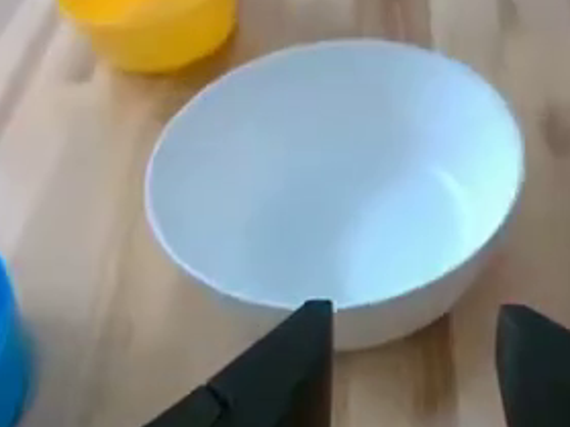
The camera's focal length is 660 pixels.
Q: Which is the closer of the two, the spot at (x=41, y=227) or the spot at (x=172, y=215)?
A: the spot at (x=172, y=215)
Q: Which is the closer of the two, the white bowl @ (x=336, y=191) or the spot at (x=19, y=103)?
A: the white bowl @ (x=336, y=191)
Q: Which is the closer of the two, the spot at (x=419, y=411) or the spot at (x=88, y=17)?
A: the spot at (x=419, y=411)
